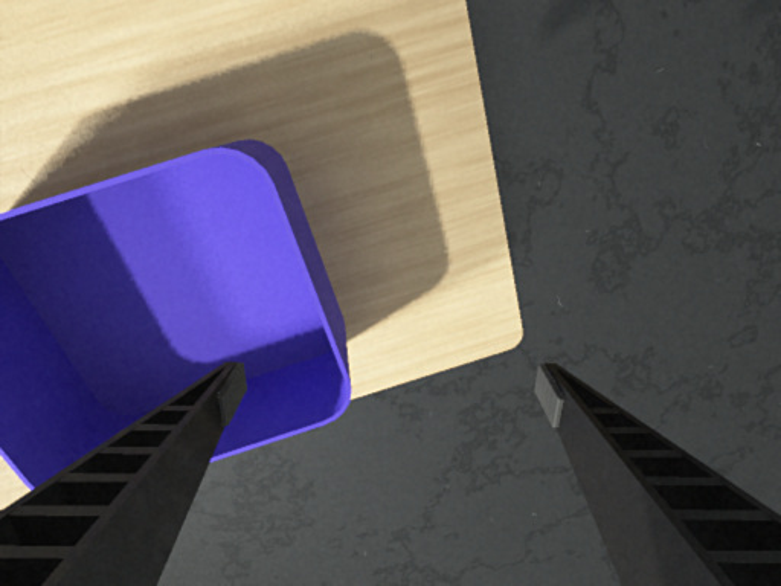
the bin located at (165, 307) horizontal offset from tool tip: 13 cm to the left
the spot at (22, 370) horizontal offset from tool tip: 19 cm to the left
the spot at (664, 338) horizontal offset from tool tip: 19 cm to the right
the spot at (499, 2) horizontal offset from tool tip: 5 cm to the right
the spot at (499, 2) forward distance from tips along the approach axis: 16 cm
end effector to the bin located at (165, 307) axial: 13 cm
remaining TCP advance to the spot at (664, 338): 18 cm
